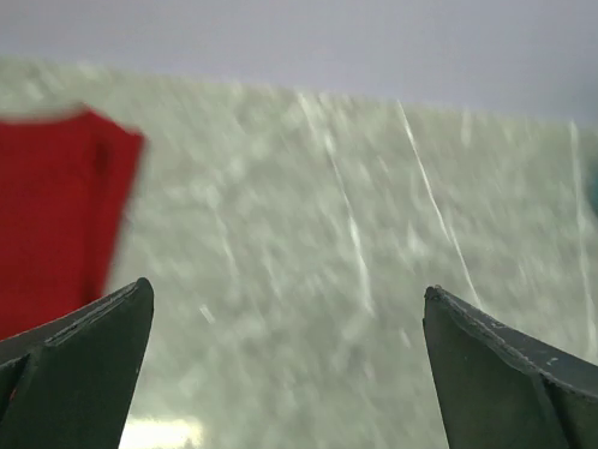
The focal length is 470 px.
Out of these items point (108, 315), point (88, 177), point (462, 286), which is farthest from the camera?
point (462, 286)

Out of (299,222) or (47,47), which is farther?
(47,47)

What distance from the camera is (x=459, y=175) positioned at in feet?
1.738

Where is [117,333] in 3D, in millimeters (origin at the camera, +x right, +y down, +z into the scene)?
(-47, 28, 121)

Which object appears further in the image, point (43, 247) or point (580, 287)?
point (580, 287)

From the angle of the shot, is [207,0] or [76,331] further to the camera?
[207,0]

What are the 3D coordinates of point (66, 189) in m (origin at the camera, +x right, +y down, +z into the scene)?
(-0.203, -0.031, 0.413)

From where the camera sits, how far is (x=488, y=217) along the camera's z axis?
50.8 cm

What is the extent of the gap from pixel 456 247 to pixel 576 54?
0.874 feet

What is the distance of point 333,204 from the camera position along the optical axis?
48.0 cm

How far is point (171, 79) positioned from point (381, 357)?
14.55 inches

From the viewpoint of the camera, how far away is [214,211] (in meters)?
0.452

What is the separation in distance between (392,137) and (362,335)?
239 mm

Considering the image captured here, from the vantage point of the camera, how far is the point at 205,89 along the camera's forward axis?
0.528 metres

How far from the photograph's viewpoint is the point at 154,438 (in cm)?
34.9

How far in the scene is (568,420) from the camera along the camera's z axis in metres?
0.066

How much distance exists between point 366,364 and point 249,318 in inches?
4.33

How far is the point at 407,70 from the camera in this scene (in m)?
0.538

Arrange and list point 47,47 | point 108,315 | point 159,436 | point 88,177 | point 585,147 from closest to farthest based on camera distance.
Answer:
point 108,315
point 159,436
point 88,177
point 47,47
point 585,147

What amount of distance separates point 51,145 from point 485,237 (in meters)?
0.437

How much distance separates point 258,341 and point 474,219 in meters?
0.269

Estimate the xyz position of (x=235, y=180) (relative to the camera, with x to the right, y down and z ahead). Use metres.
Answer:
(-0.063, -0.044, 0.475)

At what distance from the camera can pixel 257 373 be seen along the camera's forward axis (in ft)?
1.263
